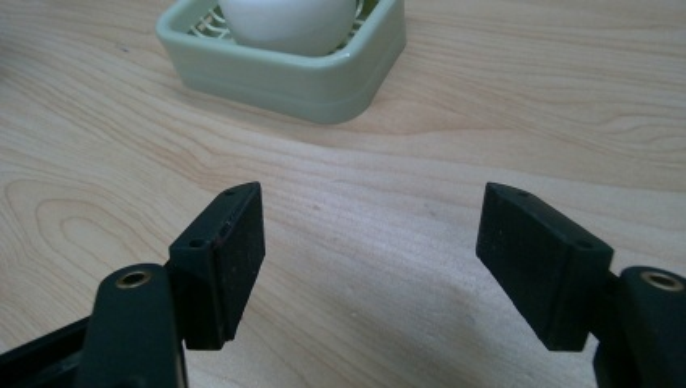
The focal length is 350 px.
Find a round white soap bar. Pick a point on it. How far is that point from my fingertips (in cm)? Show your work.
Where the fingertips would meet: pixel (370, 214), depth: about 11.2 cm
Round white soap bar: pixel (301, 28), depth: about 15.6 cm
Ahead = object depth - fingertip depth = 15.6 - 11.2 = 4.4 cm
Right of the fingertips: about -2.7 cm
Down from the fingertips: about -8.0 cm
Distance = sqrt(ahead^2 + right^2 + down^2) = sqrt(4.4^2 + (-2.7)^2 + (-8.0)^2) = 9.5 cm
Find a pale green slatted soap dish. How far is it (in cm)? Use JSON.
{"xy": [321, 89], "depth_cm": 15.7}
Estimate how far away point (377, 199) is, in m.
0.15
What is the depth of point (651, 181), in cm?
13.4
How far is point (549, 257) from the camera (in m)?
0.07
